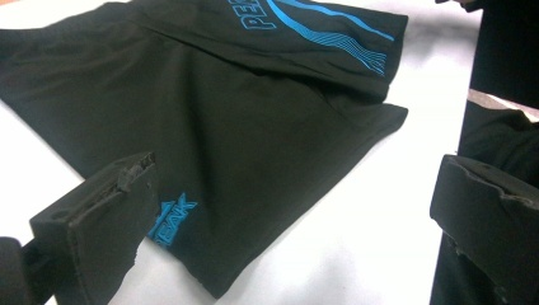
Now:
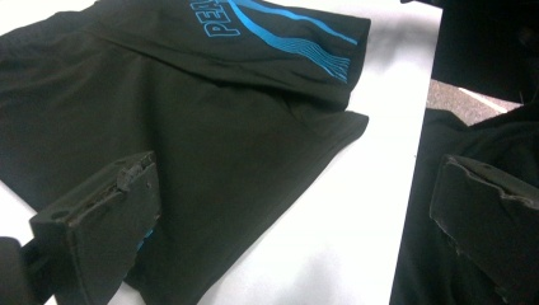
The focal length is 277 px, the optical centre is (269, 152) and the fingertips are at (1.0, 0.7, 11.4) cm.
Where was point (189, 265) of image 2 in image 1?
[232, 239]
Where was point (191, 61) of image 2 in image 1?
[229, 50]
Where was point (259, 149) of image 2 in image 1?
[297, 136]
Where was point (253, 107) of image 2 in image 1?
[290, 96]
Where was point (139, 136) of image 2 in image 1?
[179, 118]
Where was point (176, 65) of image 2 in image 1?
[215, 53]
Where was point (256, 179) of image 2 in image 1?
[293, 164]
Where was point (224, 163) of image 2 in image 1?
[262, 147]
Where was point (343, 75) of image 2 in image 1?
[381, 69]
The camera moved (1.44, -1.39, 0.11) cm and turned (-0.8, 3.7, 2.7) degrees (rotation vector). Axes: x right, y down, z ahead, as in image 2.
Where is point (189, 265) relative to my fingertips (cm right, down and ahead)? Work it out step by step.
Match in image 1: (232, 239)
Lens distortion: small
Without the rotation = (232, 239) rotated by (0.8, -3.7, -2.7) degrees = (218, 238)
Parallax in x = 218 - 189 = 29 px
Pixels from centre = 218 - 269 = -51 px
Depth = (focal length * move right - pixels from centre * move ahead) / parallax = (277 * 1.44 - (-51) * 0.11) / 29 = (398.88 - (-5.61)) / 29 = 404.49 / 29 = 13.9 cm
Right of the camera = (x - centre x) * depth / focal length = (189 - 269) * 13.9 / 277 = -4.0 cm
Down from the camera = (y - centre y) * depth / focal length = (265 - 152) * 13.9 / 277 = 5.7 cm
Offset = (right, down, depth) - fingertips = (-4.0, 5.7, 13.9) - (1.0, 0.7, 11.4) = (-5.0, 5.0, 2.5) cm
Between the fingers? no
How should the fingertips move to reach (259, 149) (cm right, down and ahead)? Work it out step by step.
Match in image 1: (297, 136)
Lens distortion: small
Without the rotation = (297, 136) rotated by (0.8, -3.7, -2.7) degrees = (278, 131)
Parallax in x = 278 - 259 = 19 px
Pixels from centre = 278 - 269 = 9 px
Depth = (focal length * move right - pixels from centre * move ahead) / parallax = (277 * 1.44 - 9 * 0.11) / 19 = (398.88 - 0.99) / 19 = 397.89 / 19 = 20.9 cm
Right of the camera = (x - centre x) * depth / focal length = (259 - 269) * 20.9 / 277 = -0.8 cm
Down from the camera = (y - centre y) * depth / focal length = (149 - 152) * 20.9 / 277 = -0.2 cm
Offset = (right, down, depth) - fingertips = (-0.8, -0.2, 20.9) - (1.0, 0.7, 11.4) = (-1.8, -0.9, 9.5) cm
Between the fingers? no
